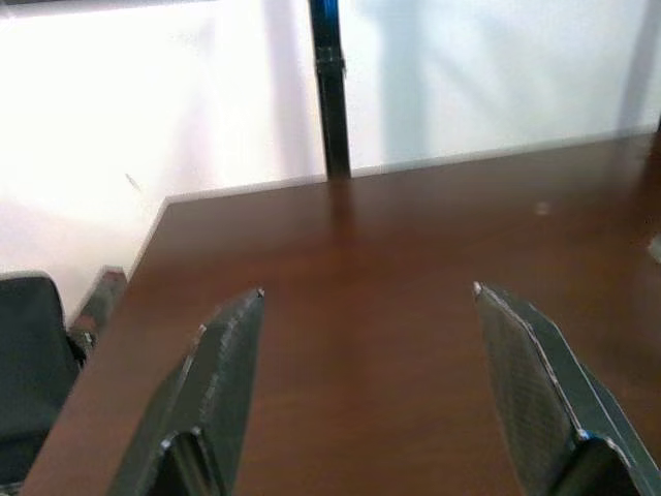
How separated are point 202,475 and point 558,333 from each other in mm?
70

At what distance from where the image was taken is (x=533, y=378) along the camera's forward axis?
78mm

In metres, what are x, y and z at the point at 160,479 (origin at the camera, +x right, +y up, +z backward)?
(-0.026, -0.034, -0.062)

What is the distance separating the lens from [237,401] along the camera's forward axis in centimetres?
8.3

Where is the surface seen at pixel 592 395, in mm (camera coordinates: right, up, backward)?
(43, -25, -70)

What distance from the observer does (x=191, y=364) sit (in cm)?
7.9

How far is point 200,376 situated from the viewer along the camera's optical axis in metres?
0.075

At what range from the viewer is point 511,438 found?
0.085 meters

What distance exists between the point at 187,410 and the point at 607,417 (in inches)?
2.68

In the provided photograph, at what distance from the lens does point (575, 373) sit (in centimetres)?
7.4

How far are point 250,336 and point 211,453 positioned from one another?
3.2cm

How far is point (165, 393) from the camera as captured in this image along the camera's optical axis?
0.074m

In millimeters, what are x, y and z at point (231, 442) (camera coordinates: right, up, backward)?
(-19, -36, -78)

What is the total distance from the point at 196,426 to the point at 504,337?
6.6 cm

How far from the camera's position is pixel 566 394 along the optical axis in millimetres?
70

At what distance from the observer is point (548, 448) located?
7.2cm
